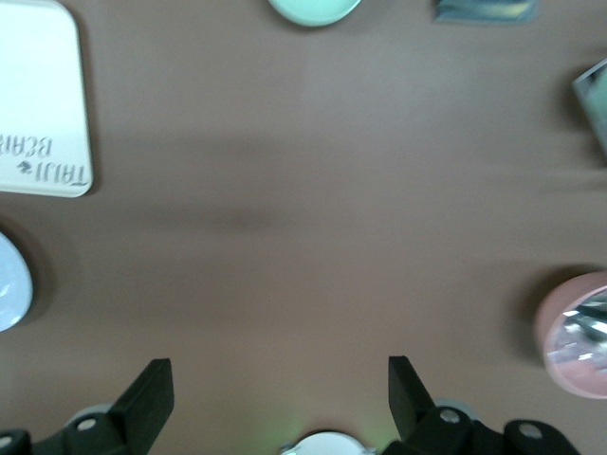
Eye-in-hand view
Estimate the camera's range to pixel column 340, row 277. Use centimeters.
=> I'd say 59.9 centimeters.
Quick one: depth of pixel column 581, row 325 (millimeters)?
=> Somewhere near 558 millimeters.
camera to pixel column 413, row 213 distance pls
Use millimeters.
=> Around 561 millimeters.
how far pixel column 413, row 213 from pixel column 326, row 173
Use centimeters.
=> Around 14.6 centimeters, point to point.
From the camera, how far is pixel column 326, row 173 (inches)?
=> Approximately 21.5 inches.
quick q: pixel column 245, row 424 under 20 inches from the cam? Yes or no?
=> No.
